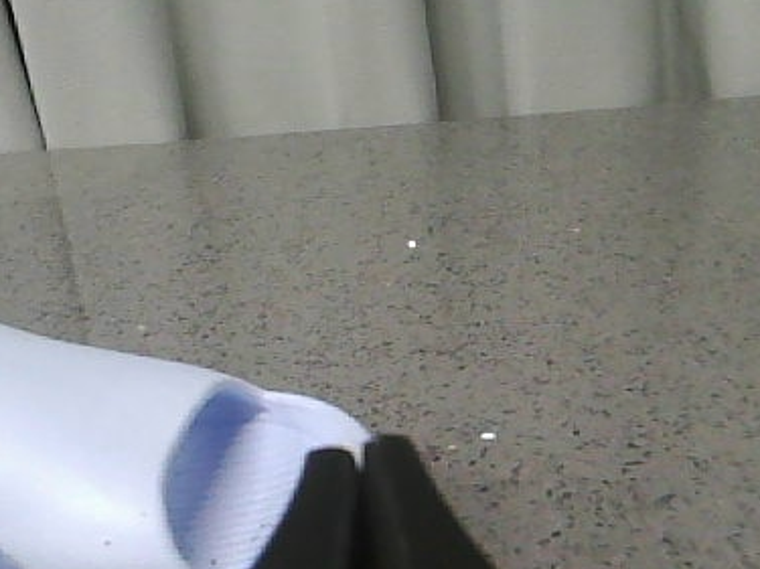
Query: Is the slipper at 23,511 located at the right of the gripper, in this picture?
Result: no
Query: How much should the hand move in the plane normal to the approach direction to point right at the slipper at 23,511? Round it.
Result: 0.07 metres to the left; 0.06 metres down
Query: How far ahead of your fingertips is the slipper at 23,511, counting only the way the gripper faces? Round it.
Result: around 0.08 metres
